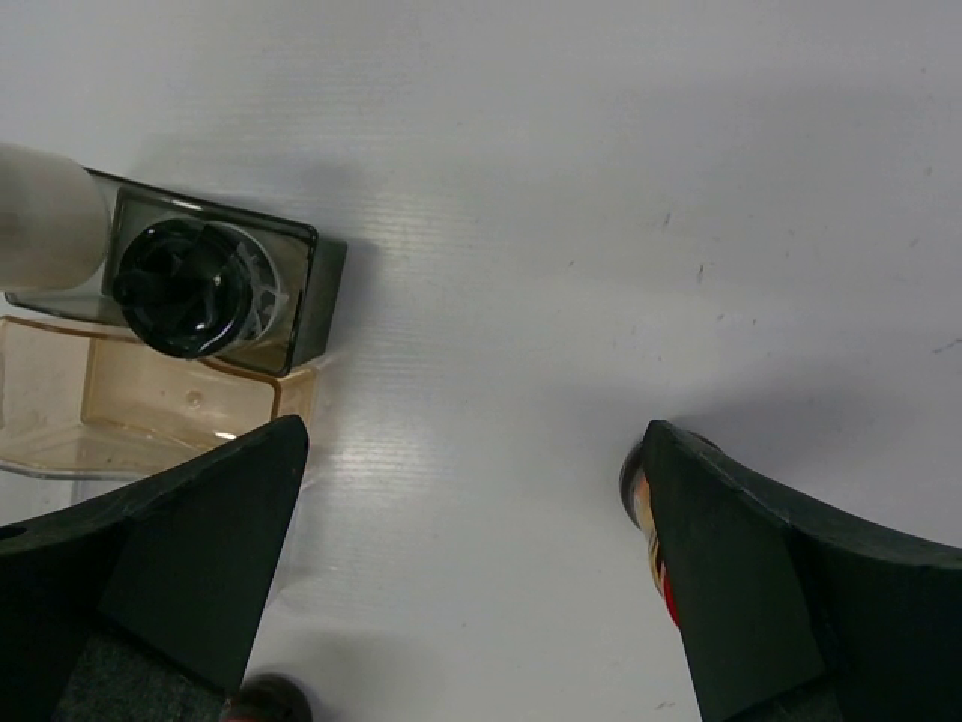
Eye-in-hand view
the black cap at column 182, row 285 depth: 25.0 cm
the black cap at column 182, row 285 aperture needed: 5.2 cm
